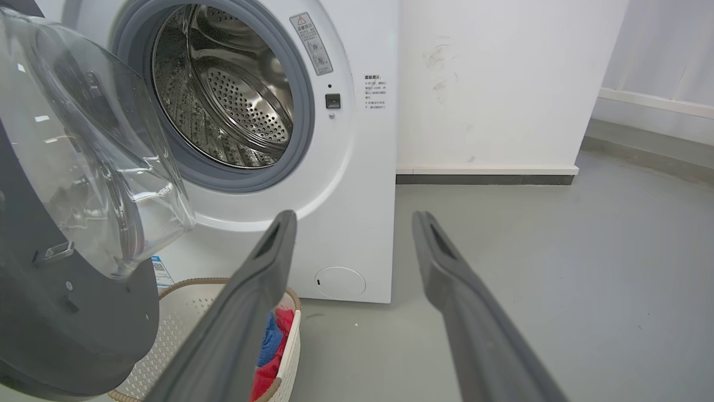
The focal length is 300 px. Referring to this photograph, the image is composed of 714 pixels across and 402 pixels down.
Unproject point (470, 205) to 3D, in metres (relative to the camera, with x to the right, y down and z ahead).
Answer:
(0.395, 0.017, 1.043)

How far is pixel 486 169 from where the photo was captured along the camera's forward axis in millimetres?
1105

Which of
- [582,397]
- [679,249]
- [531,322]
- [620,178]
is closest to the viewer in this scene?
[582,397]

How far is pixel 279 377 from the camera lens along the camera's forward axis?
0.43 metres

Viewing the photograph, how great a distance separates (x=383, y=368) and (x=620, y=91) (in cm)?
161.7

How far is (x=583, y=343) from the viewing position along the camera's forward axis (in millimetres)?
609

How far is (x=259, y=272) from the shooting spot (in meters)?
0.09

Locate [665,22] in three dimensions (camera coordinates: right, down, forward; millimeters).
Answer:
(1223, -708, 1129)

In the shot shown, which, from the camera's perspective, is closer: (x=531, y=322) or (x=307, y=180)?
(x=307, y=180)

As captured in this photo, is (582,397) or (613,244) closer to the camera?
(582,397)

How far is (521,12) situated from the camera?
2.770 feet

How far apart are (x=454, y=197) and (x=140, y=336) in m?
1.00

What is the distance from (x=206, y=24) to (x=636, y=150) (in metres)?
1.65

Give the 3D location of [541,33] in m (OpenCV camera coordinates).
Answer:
(0.541, -0.493, 0.868)

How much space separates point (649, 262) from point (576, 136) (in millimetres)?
455

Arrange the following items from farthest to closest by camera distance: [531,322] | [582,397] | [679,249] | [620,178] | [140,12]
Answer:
[620,178], [679,249], [531,322], [582,397], [140,12]

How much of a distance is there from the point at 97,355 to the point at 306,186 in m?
0.38

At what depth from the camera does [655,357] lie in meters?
0.57

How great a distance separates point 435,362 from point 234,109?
0.84 m

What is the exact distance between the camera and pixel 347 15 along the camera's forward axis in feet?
1.23

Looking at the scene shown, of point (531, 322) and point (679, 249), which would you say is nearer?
point (531, 322)

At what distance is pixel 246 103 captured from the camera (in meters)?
0.86

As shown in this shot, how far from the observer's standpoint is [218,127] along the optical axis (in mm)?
853
